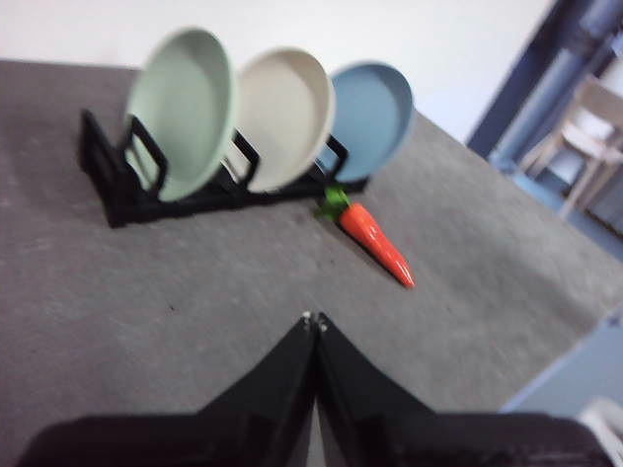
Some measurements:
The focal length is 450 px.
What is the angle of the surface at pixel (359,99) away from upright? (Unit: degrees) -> 31
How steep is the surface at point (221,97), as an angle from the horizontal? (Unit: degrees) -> 82
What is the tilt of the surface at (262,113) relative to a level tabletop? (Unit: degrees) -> 55
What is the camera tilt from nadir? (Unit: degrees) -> 54
